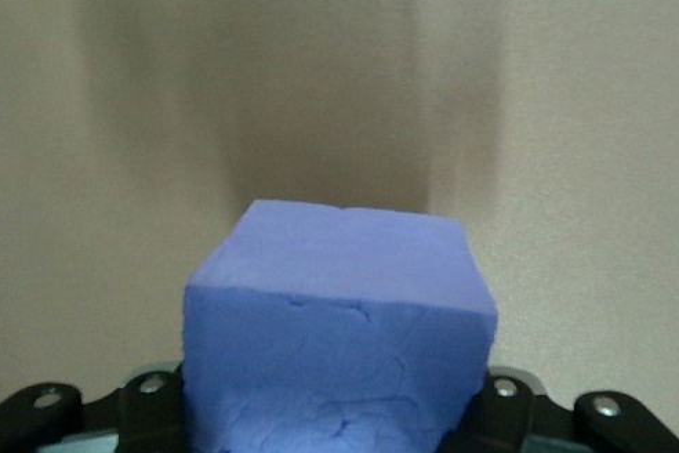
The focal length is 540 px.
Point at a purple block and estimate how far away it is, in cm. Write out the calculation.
Pixel: (340, 328)
Edge pixels: (184, 338), (493, 338)
Apparent size = 493 - 184 = 309 px
Real size: about 6.0 cm
Depth = focal length * real size / apparent size = 540 * 6.0 / 309 = 10.5 cm
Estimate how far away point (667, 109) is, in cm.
17.9
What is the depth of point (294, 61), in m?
0.186
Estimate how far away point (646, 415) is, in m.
0.104
